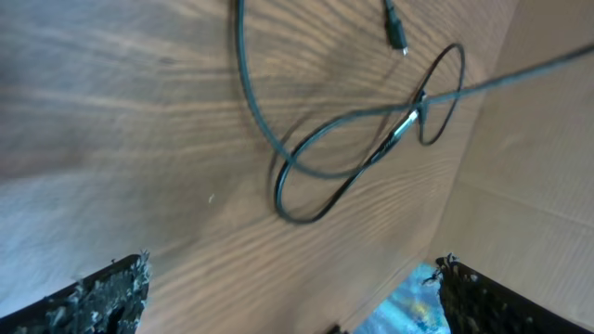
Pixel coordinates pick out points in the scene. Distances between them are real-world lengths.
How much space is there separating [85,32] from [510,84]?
2.241 ft

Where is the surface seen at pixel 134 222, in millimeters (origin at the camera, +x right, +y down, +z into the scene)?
(-75, 25, 138)

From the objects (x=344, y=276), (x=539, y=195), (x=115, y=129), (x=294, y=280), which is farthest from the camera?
(x=539, y=195)

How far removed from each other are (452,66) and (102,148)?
1.359 feet

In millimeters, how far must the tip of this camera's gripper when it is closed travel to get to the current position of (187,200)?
84

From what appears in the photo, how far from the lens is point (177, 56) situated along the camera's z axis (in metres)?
0.127

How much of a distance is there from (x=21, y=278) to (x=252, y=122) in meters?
0.119

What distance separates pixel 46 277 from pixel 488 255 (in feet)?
2.398

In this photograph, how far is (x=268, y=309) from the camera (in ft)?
0.831

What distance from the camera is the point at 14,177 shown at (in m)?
0.100

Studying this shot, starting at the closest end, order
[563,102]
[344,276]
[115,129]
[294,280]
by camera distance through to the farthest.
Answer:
[115,129], [294,280], [344,276], [563,102]

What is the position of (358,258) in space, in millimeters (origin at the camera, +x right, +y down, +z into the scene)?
(75, 113, 373)

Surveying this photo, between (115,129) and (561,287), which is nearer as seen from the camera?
(115,129)

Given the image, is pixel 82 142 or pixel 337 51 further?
pixel 337 51

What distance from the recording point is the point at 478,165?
62.5cm

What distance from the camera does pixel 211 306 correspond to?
19.7 cm

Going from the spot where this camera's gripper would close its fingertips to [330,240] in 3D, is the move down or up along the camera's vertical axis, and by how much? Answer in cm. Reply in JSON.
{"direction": "down", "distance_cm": 3.9}

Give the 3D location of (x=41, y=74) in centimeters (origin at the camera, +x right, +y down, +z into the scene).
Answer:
(-8.3, -3.0, 9.7)

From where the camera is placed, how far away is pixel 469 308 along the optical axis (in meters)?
0.080

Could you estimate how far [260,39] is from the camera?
0.510 feet

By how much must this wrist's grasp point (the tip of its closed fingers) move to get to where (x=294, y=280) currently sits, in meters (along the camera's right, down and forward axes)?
(-0.002, 0.068, 0.174)

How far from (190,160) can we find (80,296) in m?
0.087

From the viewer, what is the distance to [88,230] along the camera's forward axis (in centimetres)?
12.4

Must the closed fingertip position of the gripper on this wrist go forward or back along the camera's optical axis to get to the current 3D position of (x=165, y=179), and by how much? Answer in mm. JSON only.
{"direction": "forward", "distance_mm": 47}

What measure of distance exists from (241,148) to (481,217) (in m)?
0.633

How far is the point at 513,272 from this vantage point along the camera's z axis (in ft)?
1.981

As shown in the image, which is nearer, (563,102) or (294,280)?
(294,280)
